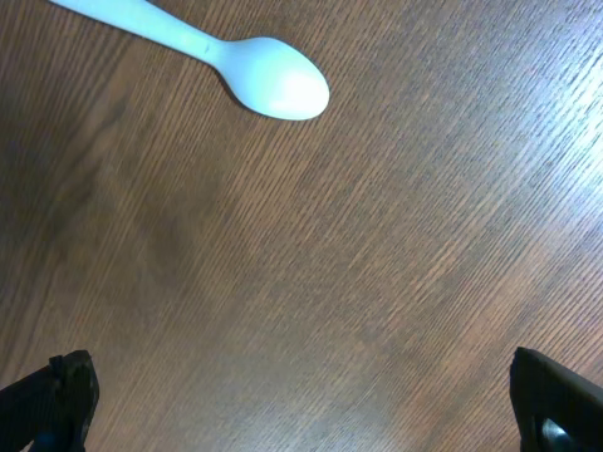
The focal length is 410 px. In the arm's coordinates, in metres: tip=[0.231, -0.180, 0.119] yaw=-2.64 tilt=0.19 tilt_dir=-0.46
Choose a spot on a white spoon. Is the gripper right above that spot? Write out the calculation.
White spoon: at (275, 80)
Going straight down, the gripper lands at: (321, 226)
Offset right in the picture ≈ -0.023 m
Offset up in the picture ≈ 0.073 m
Picture right, in the arm's axes = (cos(yaw), sin(yaw)) = (cos(-2.64), sin(-2.64)) = (-0.877, -0.481)
Picture up, in the arm's axes = (-sin(yaw), cos(yaw)) = (0.481, -0.877)
Move = offset right · picture right + offset up · picture up = -0.023 · (-0.877, -0.481) + 0.073 · (0.481, -0.877) = (0.055, -0.053) m
New position = tip + move = (0.231, -0.180) + (0.055, -0.053) = (0.286, -0.233) m
Length of the move = √(0.055² + (-0.053)²) = 0.076 m
Lined up (within 0.02 m)? 0.076 ≥ 0.02, so no
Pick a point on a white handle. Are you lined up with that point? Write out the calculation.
White handle: at (184, 42)
Going straight down, the gripper lands at: (321, 226)
Offset right in the picture ≈ -0.067 m
Offset up in the picture ≈ 0.092 m
Picture right, in the arm's axes = (cos(yaw), sin(yaw)) = (cos(-2.64), sin(-2.64)) = (-0.877, -0.481)
Picture up, in the arm's axes = (-sin(yaw), cos(yaw)) = (0.481, -0.877)
Move = offset right · picture right + offset up · picture up = -0.067 · (-0.877, -0.481) + 0.092 · (0.481, -0.877) = (0.103, -0.048) m
New position = tip + move = (0.231, -0.180) + (0.103, -0.048) = (0.334, -0.228) m
Length of the move = √(0.103² + (-0.048)²) = 0.114 m
Lined up (within 0.02 m)? 0.114 ≥ 0.02, so no
